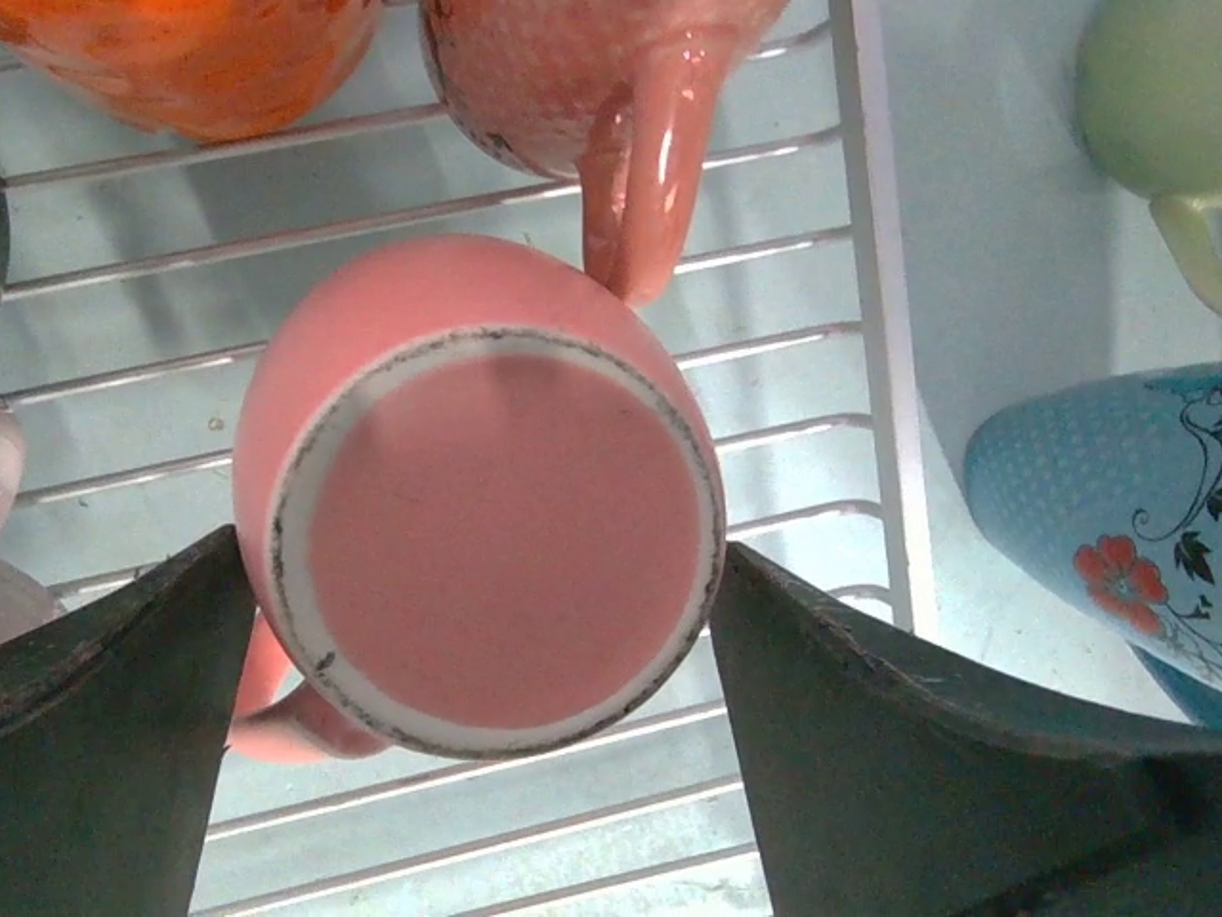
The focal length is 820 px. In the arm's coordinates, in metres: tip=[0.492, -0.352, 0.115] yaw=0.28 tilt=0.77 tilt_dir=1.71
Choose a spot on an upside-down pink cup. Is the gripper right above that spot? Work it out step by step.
Upside-down pink cup: pixel (495, 535)
Spot straight below the gripper: (488, 559)
Error right in the image ~ -0.002 m
Error up in the image ~ 0.010 m
Image right, in the arm's axes = (cos(yaw), sin(yaw)) = (cos(0.28), sin(0.28)) = (0.961, 0.276)
Image up, in the arm's axes = (-sin(yaw), cos(yaw)) = (-0.276, 0.961)
Move = error right * image right + error up * image up = -0.002 * (0.961, 0.276) + 0.010 * (-0.276, 0.961) = (-0.005, 0.009) m
New position = tip + move = (0.492, -0.352) + (-0.005, 0.009) = (0.487, -0.343) m
Distance to move = sqrt((-0.005)**2 + 0.009**2) = 0.010 m
Lined up (within 0.02 m)? 0.010 < 0.02, so yes
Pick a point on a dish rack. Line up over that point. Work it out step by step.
Dish rack: pixel (867, 289)
Spot straight below the gripper: (488, 559)
Error right in the image ~ 0.095 m
Error up in the image ~ 0.052 m
Image right, in the arm's axes = (cos(yaw), sin(yaw)) = (cos(0.28), sin(0.28)) = (0.961, 0.276)
Image up, in the arm's axes = (-sin(yaw), cos(yaw)) = (-0.276, 0.961)
Move = error right * image right + error up * image up = 0.095 * (0.961, 0.276) + 0.052 * (-0.276, 0.961) = (0.077, 0.076) m
New position = tip + move = (0.492, -0.352) + (0.077, 0.076) = (0.569, -0.276) m
Distance to move = sqrt(0.077**2 + 0.076**2) = 0.108 m
Lined up already (within 0.02 m)? 0.108 >= 0.02, so no
